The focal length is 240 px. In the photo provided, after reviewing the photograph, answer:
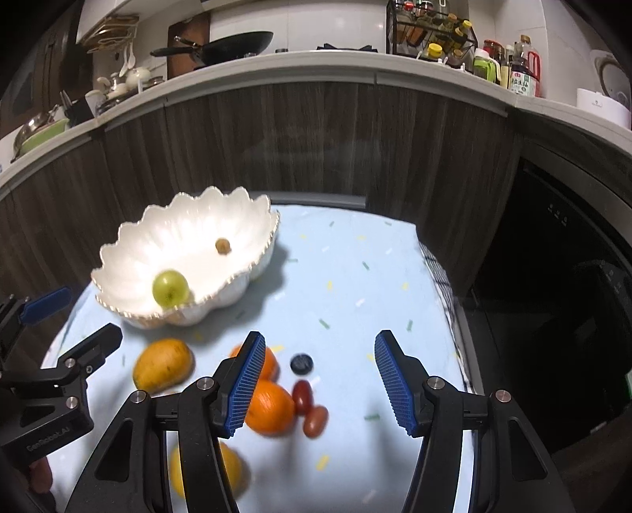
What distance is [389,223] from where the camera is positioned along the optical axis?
15.89 inches

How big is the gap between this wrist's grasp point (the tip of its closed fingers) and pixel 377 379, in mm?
115

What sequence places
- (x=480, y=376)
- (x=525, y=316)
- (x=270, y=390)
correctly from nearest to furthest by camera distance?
(x=270, y=390) → (x=525, y=316) → (x=480, y=376)

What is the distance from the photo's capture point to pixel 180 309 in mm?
193

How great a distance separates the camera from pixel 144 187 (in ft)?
2.212

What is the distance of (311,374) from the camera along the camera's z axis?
0.218 meters

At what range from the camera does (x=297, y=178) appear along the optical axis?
2.029 feet

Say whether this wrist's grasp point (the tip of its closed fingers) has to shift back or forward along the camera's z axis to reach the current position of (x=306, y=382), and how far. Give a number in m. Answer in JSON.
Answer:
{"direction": "forward", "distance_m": 0.071}

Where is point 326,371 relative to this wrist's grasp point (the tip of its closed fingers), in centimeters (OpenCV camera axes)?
(0.5, 5.8, 9.0)

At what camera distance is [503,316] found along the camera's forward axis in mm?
516

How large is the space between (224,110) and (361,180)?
0.414 meters

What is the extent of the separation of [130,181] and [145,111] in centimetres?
28.7

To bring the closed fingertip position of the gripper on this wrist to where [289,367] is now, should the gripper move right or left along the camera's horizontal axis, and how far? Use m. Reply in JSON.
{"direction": "left", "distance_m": 0.030}

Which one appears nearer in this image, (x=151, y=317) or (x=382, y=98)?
(x=151, y=317)

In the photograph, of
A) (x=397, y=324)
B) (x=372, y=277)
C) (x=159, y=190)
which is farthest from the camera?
(x=159, y=190)

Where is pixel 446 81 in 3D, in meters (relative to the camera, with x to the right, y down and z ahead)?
(0.288, -0.432, 0.367)

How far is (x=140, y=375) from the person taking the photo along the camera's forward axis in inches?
6.94

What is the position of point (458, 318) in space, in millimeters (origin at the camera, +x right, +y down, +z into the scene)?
(516, 172, 792)

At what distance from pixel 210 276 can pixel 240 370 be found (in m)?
0.260

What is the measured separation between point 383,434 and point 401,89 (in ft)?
2.055

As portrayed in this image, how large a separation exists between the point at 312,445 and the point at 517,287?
0.592 meters

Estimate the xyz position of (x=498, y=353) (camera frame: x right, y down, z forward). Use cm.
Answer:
(48.6, 22.0, 50.6)

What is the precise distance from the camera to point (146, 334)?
0.790 feet

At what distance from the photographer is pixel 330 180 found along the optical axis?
611mm

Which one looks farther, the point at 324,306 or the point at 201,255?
the point at 201,255

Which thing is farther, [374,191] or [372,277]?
[374,191]

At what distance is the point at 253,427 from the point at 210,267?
0.780ft
